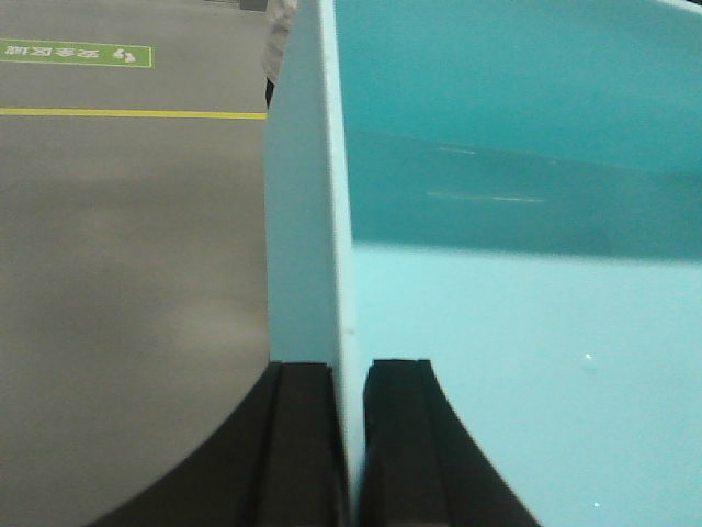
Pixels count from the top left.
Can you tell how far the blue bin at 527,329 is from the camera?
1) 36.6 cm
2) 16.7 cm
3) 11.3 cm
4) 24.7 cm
4

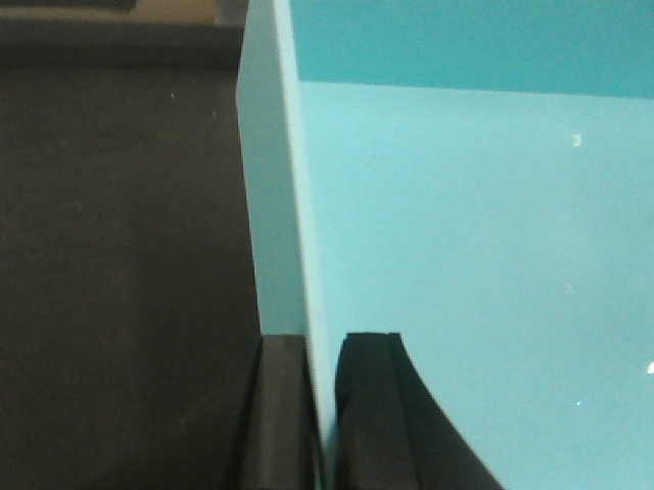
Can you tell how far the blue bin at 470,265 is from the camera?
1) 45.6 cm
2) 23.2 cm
2

